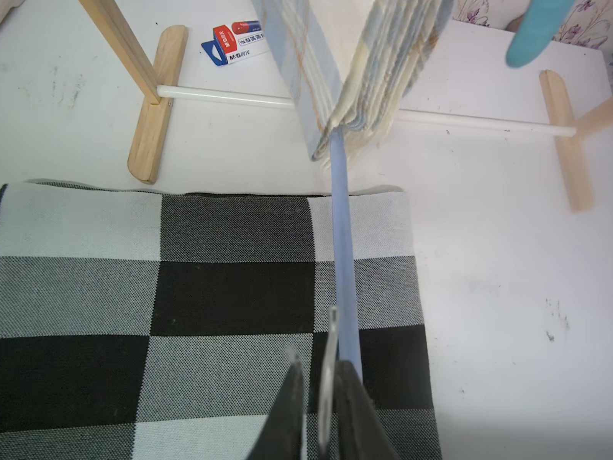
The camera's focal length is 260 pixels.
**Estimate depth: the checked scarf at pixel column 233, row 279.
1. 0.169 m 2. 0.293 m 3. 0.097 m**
2

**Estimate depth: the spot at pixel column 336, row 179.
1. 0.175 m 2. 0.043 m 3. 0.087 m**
1

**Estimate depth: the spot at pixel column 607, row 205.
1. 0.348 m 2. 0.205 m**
1

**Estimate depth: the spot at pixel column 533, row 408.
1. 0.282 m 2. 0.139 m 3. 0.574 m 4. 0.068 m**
1

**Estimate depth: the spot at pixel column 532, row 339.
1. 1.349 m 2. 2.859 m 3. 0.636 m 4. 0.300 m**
4

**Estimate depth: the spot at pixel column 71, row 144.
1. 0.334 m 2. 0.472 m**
1

